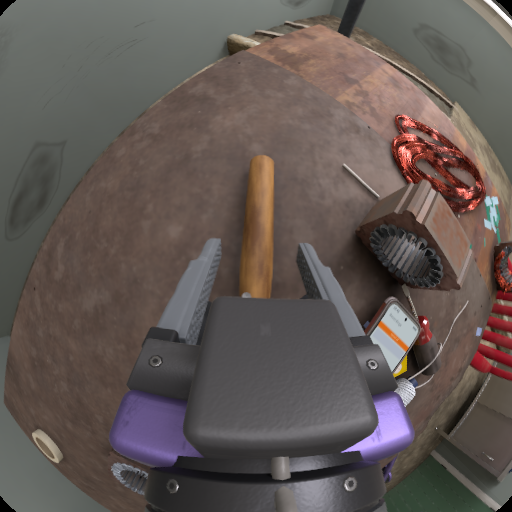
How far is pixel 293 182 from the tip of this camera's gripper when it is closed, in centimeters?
11.1

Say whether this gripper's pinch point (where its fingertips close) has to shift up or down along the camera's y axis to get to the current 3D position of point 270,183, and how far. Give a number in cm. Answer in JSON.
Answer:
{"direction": "up", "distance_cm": 7.0}

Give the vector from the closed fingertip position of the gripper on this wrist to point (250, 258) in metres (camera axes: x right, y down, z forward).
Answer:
(-0.008, 0.007, 0.028)

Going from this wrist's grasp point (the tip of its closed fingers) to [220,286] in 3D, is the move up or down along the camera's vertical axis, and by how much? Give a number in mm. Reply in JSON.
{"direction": "down", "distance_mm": 37}

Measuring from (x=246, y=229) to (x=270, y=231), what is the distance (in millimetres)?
23

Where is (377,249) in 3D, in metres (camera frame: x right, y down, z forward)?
(0.137, -0.007, 0.212)

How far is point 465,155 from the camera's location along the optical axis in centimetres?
24.8

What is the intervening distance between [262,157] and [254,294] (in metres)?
0.14

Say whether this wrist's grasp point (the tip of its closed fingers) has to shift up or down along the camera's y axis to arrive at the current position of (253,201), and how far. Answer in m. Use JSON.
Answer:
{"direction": "up", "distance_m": 0.049}

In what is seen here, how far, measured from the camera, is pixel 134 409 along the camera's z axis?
3.7cm

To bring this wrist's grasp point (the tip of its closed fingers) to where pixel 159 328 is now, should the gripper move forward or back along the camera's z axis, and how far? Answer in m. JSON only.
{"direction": "back", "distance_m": 0.095}

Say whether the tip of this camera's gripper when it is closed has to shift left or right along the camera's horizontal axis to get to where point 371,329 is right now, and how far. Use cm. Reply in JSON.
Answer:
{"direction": "right", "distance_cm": 11.7}

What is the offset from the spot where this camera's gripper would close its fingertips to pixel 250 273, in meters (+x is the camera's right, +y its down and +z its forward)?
(-0.008, 0.021, 0.026)

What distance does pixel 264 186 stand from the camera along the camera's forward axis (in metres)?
0.20

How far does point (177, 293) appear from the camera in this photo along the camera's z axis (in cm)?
9.9

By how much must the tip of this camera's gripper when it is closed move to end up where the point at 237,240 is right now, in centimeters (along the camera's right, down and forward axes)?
(-2.3, -1.2, 5.8)

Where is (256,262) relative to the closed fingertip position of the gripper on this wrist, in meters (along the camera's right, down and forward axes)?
(-0.002, 0.011, 0.027)

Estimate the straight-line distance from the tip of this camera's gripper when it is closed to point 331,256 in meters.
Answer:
0.10

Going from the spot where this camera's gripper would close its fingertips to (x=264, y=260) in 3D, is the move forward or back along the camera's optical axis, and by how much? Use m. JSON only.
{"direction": "forward", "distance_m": 0.029}

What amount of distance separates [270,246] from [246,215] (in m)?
0.04
